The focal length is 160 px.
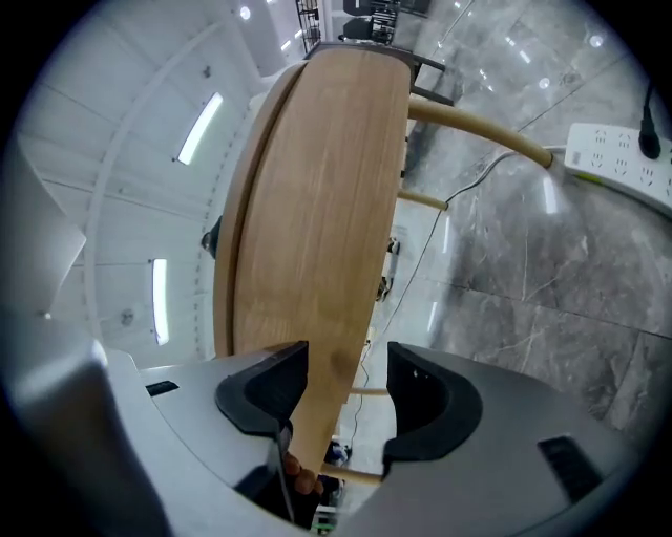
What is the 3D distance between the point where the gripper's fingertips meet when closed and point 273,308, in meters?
0.052

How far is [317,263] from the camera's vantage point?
0.353 feet

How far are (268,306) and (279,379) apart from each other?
6.0 cm

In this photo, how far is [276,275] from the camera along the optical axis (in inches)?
4.34

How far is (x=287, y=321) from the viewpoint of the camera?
11.2cm

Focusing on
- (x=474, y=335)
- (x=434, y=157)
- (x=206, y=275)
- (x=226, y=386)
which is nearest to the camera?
(x=226, y=386)

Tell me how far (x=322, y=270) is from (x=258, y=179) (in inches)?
3.45

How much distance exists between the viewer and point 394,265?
1.167 meters

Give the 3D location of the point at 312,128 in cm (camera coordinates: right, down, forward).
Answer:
(-2.5, -11.2, 10.0)

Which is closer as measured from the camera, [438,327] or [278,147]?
[278,147]

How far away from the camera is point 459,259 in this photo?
46.8 centimetres

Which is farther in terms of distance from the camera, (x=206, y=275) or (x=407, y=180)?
(x=206, y=275)

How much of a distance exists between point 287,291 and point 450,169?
2.583ft

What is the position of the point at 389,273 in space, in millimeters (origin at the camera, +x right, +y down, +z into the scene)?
(355, 37, 1222)

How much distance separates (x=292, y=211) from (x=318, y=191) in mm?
23

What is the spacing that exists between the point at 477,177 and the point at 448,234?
0.231 meters

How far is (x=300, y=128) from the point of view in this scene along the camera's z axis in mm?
100

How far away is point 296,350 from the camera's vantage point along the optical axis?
83 millimetres

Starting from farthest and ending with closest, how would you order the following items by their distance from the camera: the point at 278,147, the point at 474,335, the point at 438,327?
the point at 438,327, the point at 474,335, the point at 278,147

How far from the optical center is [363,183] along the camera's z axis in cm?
10.2

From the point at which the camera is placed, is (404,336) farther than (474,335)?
Yes

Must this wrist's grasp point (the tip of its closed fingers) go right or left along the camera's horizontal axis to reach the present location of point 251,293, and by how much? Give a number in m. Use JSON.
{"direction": "left", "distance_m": 0.066}

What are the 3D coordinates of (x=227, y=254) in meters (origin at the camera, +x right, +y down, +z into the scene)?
(-0.092, -0.011, 0.108)

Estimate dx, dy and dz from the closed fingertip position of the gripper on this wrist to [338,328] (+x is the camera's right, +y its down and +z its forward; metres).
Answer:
(0.003, -0.010, 0.003)

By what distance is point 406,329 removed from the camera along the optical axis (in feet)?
2.548

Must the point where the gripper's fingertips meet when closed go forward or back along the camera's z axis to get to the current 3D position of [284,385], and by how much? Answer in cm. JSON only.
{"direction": "back", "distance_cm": 3.9}
